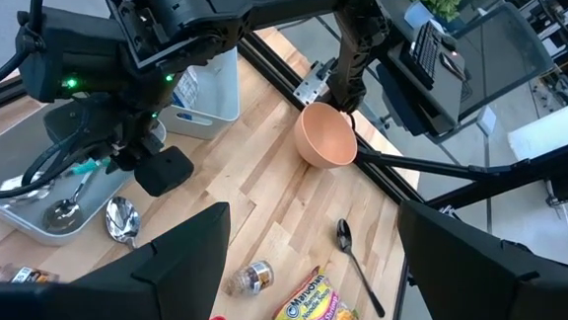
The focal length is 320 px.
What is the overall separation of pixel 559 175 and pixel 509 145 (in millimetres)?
3963

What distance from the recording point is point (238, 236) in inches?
20.81

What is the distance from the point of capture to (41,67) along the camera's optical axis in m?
0.23

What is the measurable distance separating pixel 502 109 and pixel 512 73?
309.6 centimetres

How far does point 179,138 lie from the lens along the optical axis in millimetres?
547

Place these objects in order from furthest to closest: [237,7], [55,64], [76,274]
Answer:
[76,274] → [237,7] → [55,64]

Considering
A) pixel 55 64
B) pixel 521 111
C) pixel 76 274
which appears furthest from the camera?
pixel 521 111

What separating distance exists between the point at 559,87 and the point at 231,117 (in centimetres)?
554.5

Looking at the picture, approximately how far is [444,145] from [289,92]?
2.62 meters

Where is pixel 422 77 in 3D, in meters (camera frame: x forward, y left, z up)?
(1.083, -0.474, 0.282)

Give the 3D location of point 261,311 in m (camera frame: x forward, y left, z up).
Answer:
(0.495, 0.034, -0.234)

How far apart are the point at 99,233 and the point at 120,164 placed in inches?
4.53

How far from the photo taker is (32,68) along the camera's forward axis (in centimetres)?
23.8

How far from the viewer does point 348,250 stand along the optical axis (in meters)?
0.65

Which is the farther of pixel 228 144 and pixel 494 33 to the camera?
pixel 494 33

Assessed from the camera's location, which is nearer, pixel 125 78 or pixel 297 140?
pixel 125 78

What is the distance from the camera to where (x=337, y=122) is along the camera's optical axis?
0.72m

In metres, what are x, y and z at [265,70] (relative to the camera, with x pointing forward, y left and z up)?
(0.739, 0.042, 0.207)

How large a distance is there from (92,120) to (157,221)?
0.21 m

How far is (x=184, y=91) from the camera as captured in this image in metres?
0.52

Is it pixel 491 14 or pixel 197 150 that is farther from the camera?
pixel 491 14

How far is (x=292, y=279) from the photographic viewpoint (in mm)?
551

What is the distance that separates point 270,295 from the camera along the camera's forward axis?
515 millimetres
